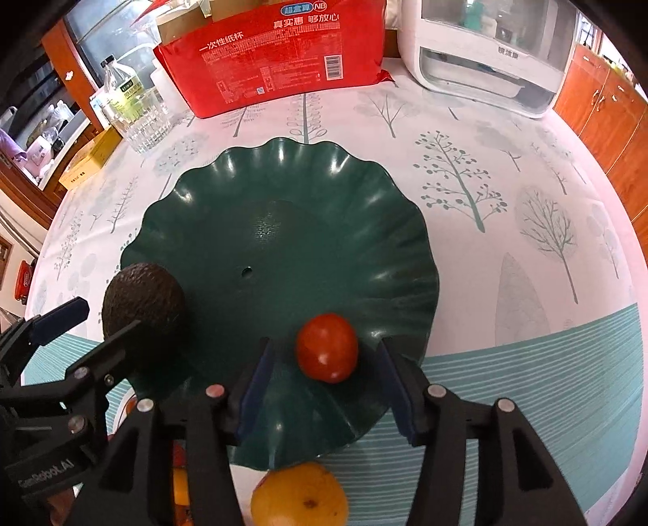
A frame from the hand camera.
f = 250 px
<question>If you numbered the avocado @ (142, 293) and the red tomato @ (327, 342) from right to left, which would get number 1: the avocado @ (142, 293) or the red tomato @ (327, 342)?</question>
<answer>the red tomato</answer>
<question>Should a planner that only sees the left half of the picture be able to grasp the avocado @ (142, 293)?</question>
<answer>yes</answer>
